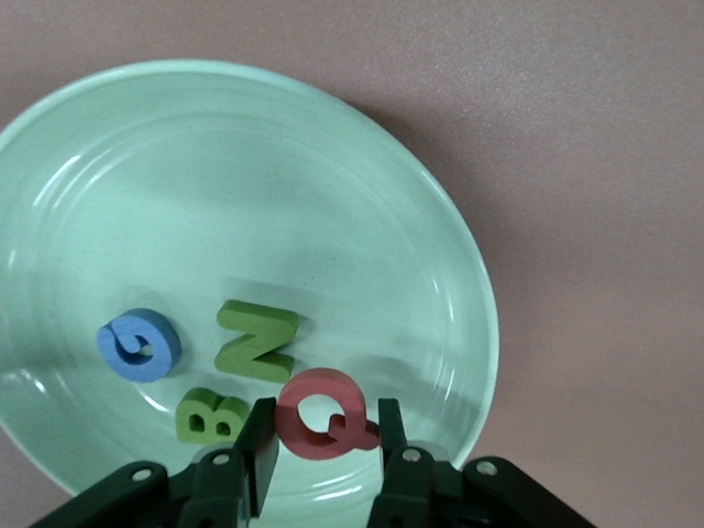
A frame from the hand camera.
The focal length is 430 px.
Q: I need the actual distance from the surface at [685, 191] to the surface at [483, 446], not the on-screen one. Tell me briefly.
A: About 5.0 inches, straight-line.
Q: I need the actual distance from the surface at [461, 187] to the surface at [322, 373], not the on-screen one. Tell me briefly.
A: About 3.2 inches, straight-line.
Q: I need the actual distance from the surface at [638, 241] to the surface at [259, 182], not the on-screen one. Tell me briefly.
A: About 5.5 inches, straight-line.
